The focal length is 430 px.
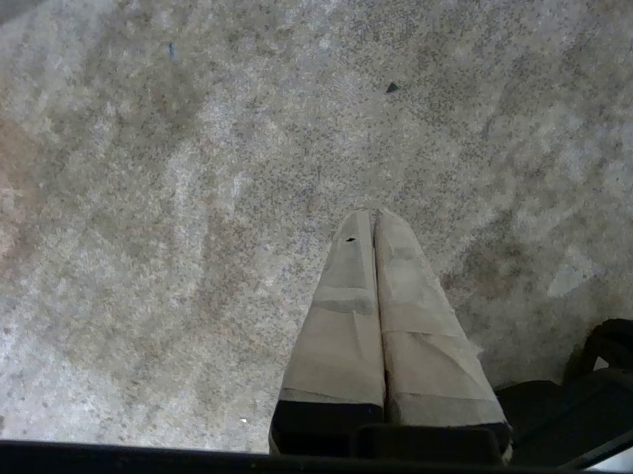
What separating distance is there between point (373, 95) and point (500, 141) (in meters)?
0.15

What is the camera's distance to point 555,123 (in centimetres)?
47.6

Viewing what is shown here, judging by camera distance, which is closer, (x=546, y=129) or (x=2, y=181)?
(x=546, y=129)

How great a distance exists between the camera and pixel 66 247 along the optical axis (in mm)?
535

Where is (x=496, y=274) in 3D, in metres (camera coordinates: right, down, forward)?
(0.219, 0.047, 0.511)

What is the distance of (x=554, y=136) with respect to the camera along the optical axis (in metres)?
0.48

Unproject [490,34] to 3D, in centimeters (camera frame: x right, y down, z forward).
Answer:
(19.0, -22.2, 46.3)

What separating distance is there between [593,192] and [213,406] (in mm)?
540

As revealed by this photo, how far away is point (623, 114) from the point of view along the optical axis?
0.47 m

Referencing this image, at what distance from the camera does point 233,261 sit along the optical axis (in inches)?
20.68

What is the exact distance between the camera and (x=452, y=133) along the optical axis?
0.48 meters

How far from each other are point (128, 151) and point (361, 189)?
0.28 m

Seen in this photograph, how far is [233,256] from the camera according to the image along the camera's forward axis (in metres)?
0.52

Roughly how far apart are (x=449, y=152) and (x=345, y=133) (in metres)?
0.12

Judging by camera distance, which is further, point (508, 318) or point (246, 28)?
point (508, 318)

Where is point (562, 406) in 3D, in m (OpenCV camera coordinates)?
(0.203, 0.141, 0.343)

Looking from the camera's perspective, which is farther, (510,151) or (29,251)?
(29,251)

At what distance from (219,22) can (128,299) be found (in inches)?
13.65

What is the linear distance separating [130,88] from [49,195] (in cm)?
16.4

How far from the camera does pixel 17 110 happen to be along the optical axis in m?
0.51

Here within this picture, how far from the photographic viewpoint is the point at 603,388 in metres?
0.33
